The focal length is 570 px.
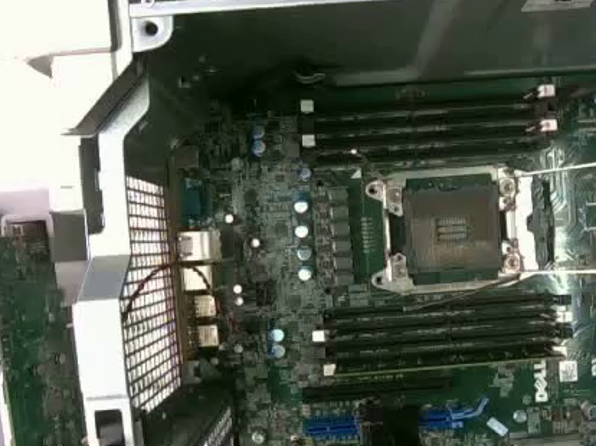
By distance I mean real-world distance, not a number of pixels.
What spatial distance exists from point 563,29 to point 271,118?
0.564 feet

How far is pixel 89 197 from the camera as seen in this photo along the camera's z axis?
0.746 ft

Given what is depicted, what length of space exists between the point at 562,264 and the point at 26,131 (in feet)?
1.163

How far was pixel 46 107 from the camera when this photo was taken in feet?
1.283

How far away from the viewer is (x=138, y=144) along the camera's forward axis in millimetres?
252

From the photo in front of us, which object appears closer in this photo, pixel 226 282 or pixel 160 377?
pixel 160 377

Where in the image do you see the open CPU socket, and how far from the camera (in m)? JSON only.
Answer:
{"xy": [447, 229], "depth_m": 0.342}

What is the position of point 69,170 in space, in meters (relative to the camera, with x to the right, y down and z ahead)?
(-0.086, -0.020, 0.227)

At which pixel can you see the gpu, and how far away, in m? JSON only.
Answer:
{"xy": [36, 379], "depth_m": 0.324}

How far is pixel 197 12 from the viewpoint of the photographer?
21.0 cm

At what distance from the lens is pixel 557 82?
33.8cm

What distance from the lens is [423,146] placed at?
347mm

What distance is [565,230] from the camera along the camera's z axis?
338 millimetres

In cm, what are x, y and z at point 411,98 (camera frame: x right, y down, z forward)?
(7.0, -7.6, 34.8)

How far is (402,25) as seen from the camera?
261 millimetres

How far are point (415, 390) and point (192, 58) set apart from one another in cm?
22.7

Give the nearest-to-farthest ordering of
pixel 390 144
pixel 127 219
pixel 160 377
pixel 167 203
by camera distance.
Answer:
pixel 127 219, pixel 160 377, pixel 167 203, pixel 390 144

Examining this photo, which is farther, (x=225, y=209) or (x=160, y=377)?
(x=225, y=209)

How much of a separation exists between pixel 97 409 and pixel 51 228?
0.164 m
